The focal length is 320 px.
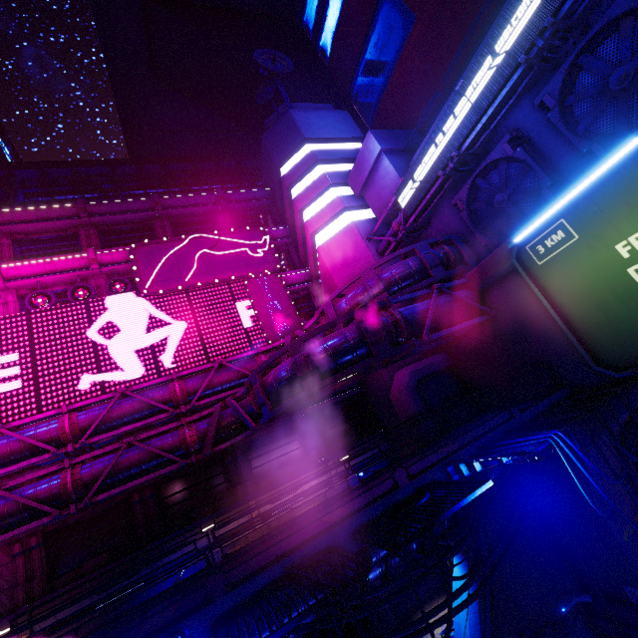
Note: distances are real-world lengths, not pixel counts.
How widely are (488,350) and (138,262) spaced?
72.3 feet

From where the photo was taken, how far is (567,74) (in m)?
11.9

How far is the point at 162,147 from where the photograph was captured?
5378 cm

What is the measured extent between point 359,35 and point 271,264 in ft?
77.6

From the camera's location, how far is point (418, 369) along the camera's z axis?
16.4 meters

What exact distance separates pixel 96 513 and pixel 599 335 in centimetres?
2382

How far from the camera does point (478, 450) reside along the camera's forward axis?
9.97 m

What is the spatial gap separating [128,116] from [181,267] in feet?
142

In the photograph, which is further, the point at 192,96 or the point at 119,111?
the point at 119,111

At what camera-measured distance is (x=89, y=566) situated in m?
15.5

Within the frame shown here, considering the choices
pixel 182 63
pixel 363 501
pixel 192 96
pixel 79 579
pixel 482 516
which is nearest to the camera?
pixel 363 501

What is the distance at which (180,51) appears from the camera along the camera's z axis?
1583 inches

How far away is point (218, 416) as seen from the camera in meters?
16.3

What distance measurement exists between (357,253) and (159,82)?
44987 mm

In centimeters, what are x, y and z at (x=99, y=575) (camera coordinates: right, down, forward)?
(-624, 729, 906)

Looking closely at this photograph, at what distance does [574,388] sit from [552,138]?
10.3 metres

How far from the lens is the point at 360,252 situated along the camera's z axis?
73.9ft

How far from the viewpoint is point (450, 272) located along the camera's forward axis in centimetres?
1520

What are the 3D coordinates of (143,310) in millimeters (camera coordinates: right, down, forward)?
(-11195, -539, 20297)

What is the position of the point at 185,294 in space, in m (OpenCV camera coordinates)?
(-9.02, -1.65, 21.61)

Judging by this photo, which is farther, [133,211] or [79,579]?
[133,211]

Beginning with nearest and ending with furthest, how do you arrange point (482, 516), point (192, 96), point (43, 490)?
point (482, 516)
point (43, 490)
point (192, 96)

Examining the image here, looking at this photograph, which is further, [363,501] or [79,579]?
[79,579]
